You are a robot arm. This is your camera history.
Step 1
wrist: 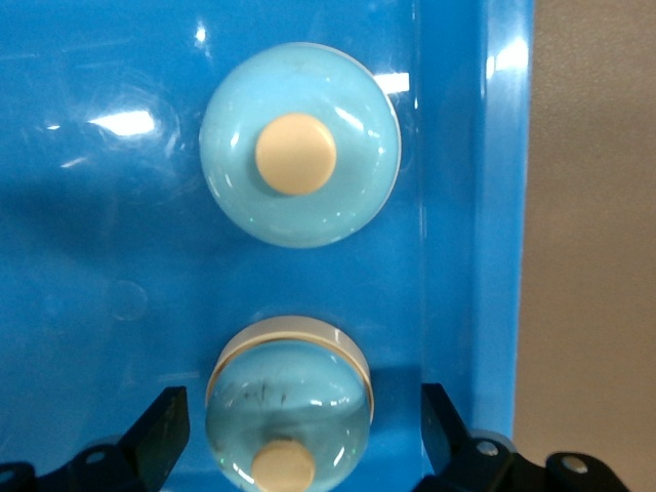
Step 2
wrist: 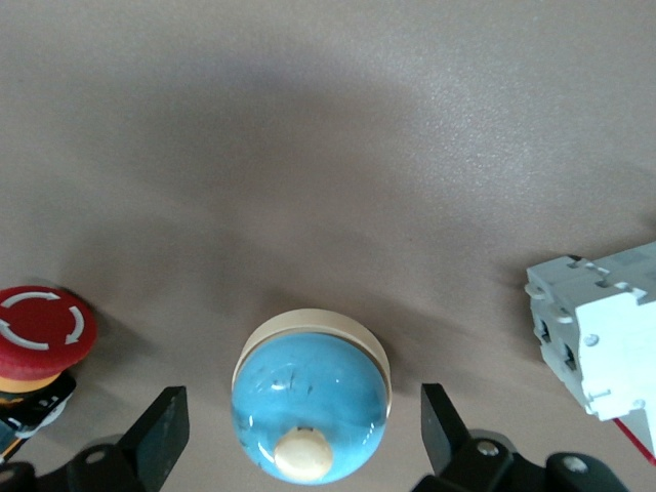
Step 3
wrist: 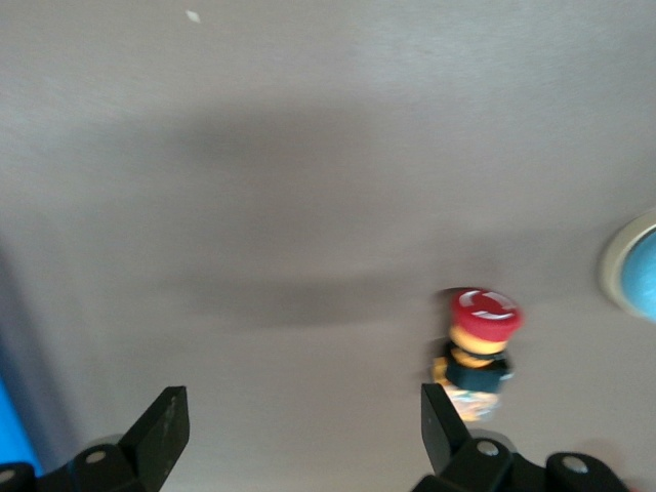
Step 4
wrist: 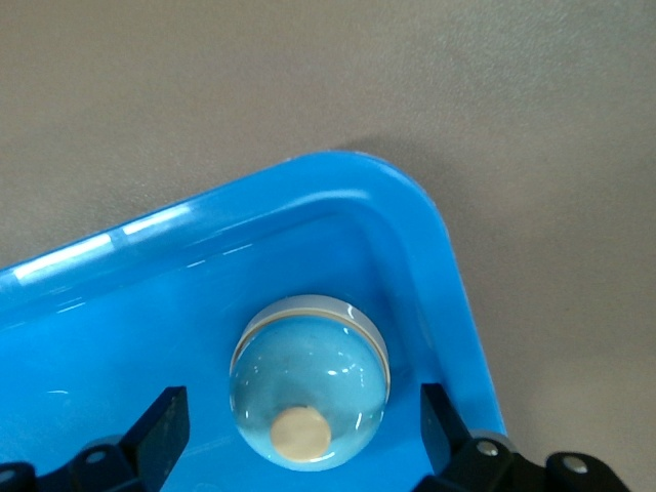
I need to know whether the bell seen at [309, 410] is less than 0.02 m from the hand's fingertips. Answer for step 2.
no

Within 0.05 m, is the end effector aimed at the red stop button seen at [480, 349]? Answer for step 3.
no

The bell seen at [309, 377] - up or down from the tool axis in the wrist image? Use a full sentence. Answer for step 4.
It has to go up to point at the bell seen at [309, 377].

